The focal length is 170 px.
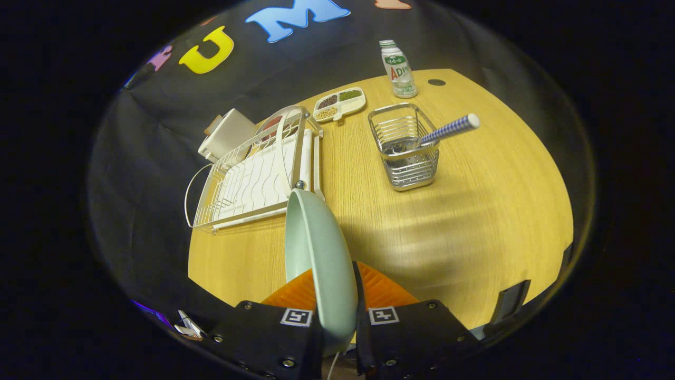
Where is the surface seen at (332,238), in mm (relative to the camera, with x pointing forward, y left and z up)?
(103, 6, -29)

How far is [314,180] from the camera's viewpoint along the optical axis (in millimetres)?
306

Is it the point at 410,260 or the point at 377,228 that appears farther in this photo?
the point at 377,228

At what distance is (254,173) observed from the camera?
42.5 cm

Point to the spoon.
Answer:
(449,130)

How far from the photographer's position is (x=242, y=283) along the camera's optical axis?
28.8cm

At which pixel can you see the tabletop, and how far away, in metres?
(474, 221), 0.178 metres

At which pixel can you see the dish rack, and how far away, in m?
(253,174), 0.425 m

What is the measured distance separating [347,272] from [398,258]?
14.0cm

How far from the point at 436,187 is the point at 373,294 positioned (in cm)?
20.3

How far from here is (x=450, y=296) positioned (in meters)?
0.146

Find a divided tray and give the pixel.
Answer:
(339, 105)

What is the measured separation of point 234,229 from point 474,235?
1.638 feet

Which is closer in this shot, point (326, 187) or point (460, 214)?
point (460, 214)

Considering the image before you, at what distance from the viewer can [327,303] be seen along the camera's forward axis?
0.073m

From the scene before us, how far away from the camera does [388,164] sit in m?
0.235

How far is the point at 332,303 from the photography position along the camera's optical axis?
0.241 ft

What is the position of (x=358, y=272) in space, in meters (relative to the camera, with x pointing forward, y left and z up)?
(0.116, -0.012, -0.064)

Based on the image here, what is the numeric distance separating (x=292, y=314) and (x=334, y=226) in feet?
0.227

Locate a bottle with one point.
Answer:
(397, 68)

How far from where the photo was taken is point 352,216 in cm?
26.6

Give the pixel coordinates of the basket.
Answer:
(405, 150)

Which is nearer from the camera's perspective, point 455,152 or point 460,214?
point 460,214
